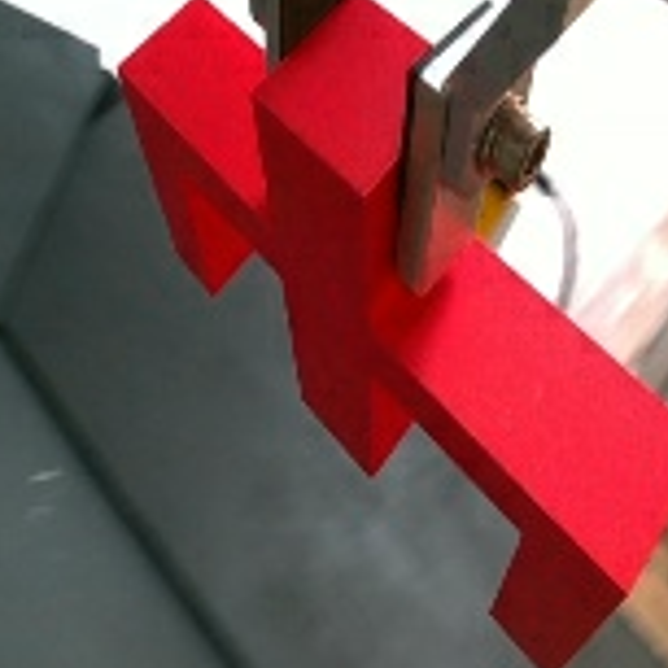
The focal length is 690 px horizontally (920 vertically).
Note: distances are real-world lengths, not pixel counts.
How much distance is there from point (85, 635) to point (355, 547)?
7.16 inches

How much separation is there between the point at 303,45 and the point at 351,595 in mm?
374

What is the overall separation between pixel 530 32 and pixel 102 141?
57.7 cm

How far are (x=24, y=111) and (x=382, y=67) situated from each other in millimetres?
518

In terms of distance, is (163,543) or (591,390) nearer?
(591,390)

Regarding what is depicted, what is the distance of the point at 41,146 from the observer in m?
0.582

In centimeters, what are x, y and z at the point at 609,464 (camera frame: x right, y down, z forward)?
(5.4, 1.9, 13.5)

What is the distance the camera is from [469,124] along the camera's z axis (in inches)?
4.35

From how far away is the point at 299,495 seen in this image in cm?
49.3

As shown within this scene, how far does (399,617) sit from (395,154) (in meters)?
0.376

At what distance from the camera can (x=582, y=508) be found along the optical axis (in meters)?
0.132

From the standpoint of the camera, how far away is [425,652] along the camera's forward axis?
0.453m

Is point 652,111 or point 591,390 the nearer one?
point 591,390

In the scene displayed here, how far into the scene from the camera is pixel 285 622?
0.456m

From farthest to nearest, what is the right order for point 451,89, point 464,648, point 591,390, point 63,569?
1. point 464,648
2. point 63,569
3. point 591,390
4. point 451,89

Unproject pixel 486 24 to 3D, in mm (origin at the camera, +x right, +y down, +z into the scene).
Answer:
(26, -39, 115)

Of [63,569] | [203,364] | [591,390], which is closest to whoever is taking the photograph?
[591,390]

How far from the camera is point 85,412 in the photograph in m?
0.511

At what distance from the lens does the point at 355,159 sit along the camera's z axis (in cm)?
12.6

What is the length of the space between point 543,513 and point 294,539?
0.362m

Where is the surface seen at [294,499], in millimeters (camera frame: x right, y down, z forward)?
(-28, 89, 491)

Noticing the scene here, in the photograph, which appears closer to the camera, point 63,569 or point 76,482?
point 63,569

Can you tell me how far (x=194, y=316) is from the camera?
54.9 cm
